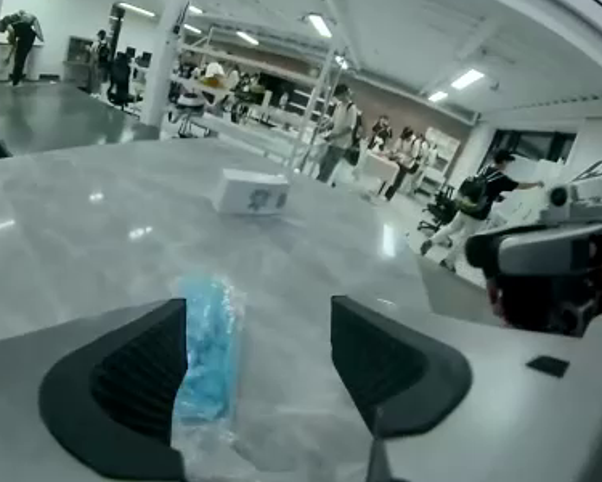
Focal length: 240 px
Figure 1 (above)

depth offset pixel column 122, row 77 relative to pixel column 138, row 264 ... 226 cm
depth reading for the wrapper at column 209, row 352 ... 17 cm
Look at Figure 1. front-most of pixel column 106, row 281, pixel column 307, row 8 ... Pixel column 106, row 281
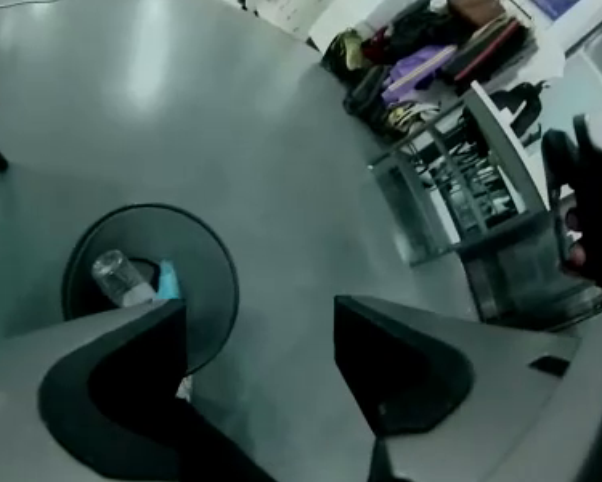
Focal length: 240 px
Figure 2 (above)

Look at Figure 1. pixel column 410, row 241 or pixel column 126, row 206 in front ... Pixel column 126, row 206
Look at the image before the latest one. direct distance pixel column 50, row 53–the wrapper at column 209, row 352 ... 636 cm
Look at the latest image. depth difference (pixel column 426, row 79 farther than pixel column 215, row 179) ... 68 cm
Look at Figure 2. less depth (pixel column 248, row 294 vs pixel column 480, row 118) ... Pixel column 248, row 294
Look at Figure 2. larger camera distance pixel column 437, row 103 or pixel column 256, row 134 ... Pixel column 437, row 103
